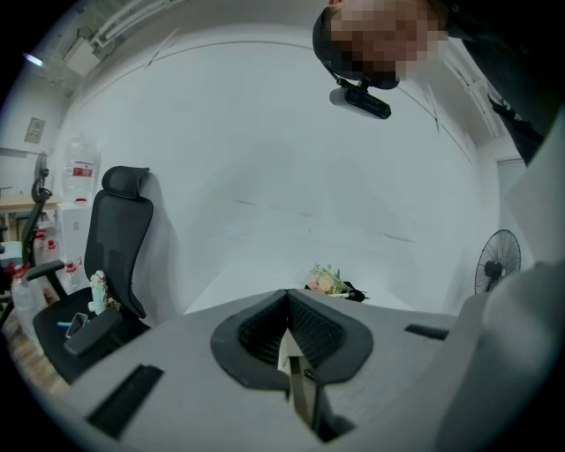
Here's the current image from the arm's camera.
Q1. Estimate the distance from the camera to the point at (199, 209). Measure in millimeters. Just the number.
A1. 543

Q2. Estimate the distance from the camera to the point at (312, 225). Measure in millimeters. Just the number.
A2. 580

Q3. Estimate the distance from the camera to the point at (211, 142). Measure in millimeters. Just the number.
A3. 516

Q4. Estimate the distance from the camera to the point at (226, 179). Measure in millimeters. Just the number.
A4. 539

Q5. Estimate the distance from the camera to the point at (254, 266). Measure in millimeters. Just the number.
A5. 582

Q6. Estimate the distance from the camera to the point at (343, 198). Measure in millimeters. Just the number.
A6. 578

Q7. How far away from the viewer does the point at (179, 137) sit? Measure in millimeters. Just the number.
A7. 499

